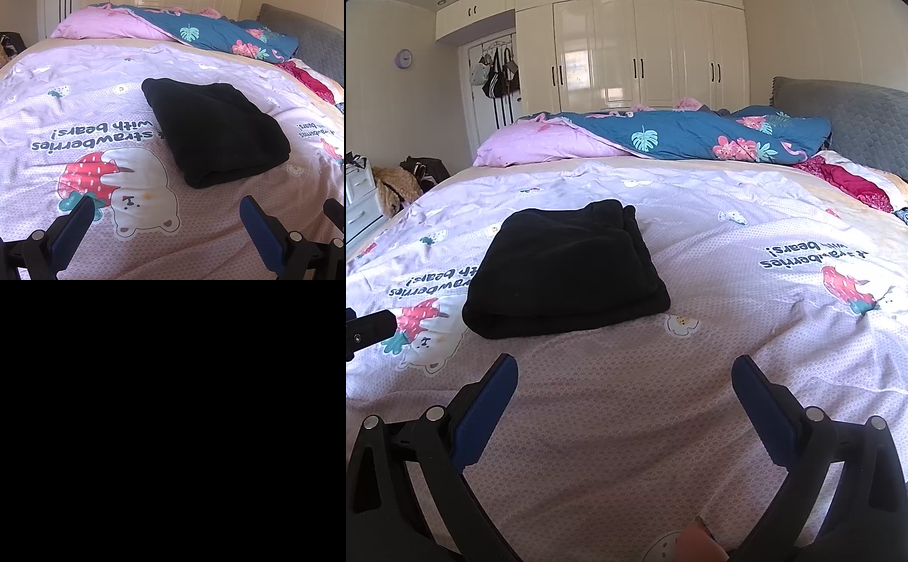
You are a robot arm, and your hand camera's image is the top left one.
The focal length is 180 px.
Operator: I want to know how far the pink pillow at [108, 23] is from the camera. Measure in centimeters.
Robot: around 91.9 cm
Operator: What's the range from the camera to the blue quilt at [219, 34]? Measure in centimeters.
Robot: around 91.9 cm
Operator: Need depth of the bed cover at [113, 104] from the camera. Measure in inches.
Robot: around 13.9 in
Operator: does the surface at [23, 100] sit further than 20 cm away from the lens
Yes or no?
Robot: yes
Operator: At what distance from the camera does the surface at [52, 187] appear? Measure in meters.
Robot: around 0.191 m
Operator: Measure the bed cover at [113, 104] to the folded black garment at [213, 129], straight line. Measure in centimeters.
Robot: around 21.6 cm
